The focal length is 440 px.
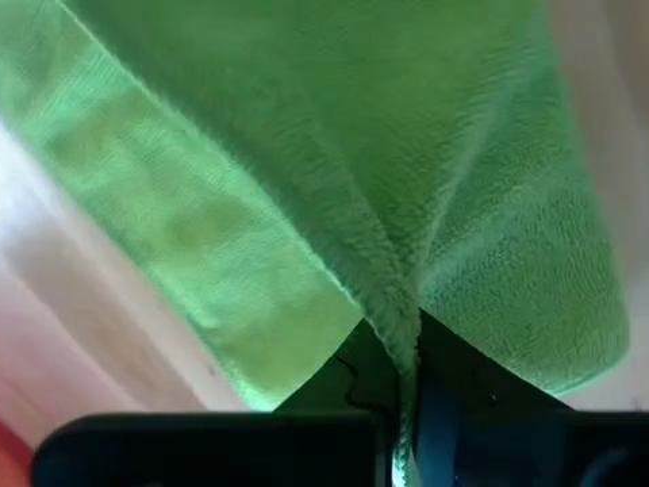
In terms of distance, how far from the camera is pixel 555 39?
0.128 m

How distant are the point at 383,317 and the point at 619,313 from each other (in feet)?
0.392

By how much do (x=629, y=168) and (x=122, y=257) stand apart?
0.209 meters

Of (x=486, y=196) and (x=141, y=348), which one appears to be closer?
(x=486, y=196)

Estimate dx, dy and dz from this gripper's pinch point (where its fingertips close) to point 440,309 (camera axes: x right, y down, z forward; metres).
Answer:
(0.022, 0.003, 0.046)

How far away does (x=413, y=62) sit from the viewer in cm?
13.4

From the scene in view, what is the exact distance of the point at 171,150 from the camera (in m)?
0.175

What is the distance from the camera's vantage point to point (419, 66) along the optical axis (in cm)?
13.4

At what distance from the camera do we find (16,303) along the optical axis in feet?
0.781

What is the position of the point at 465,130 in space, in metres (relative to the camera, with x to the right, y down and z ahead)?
(0.044, -0.035, 0.134)

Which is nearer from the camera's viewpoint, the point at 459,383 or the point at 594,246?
the point at 459,383

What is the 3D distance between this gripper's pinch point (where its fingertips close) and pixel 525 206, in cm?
6.8

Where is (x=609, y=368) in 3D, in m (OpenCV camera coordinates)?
(0.114, 0.050, 0.165)

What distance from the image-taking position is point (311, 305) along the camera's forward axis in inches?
7.41

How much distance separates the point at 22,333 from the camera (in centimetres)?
24.8

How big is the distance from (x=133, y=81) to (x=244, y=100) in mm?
44

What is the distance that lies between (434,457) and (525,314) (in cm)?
10.2

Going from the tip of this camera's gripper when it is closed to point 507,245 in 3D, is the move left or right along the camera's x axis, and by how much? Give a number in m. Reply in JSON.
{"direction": "right", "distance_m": 0.044}

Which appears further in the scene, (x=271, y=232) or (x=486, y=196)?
(x=271, y=232)

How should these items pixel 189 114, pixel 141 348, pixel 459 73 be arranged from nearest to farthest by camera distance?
pixel 459 73
pixel 189 114
pixel 141 348

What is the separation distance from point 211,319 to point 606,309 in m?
0.166

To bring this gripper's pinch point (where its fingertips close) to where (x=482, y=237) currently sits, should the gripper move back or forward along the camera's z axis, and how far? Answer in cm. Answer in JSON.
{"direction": "forward", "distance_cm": 3.7}

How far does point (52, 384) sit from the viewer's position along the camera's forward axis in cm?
26.2

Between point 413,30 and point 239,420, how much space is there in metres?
0.130

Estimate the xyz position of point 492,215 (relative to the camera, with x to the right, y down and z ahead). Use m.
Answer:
(0.057, -0.009, 0.143)

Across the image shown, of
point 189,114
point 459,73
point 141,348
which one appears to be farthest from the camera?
point 141,348

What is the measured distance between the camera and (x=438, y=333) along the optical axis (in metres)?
0.084
